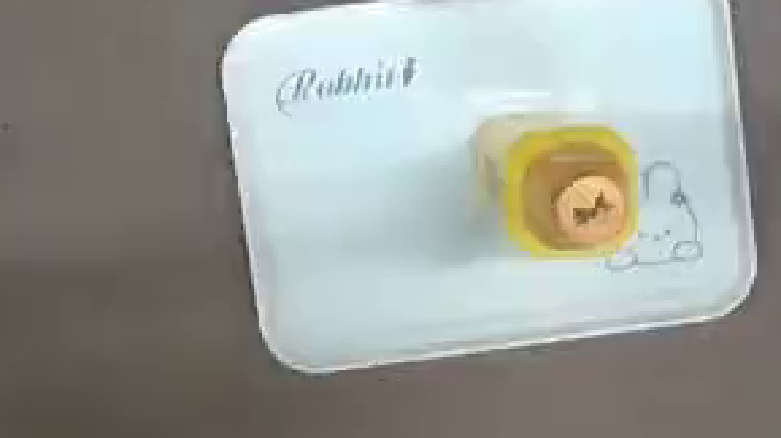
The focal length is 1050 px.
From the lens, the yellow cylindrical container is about 43.3 centimeters away.
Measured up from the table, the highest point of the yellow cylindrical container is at 21.4 centimeters.
